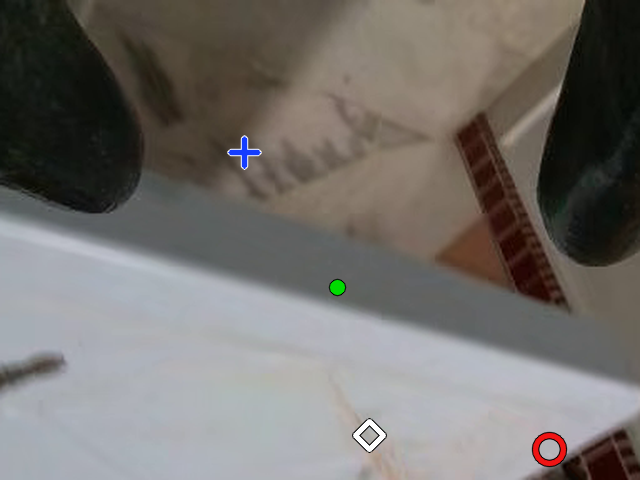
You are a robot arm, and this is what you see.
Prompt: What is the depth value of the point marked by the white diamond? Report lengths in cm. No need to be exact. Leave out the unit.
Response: 34

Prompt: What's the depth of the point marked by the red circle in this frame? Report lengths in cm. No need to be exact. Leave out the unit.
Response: 39

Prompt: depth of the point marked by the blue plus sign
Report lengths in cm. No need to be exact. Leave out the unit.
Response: 108

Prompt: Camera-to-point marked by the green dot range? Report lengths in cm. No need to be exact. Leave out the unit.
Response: 26

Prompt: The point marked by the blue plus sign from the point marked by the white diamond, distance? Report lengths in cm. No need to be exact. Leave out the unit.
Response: 79

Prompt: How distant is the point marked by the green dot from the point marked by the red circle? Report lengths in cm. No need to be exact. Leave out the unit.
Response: 21

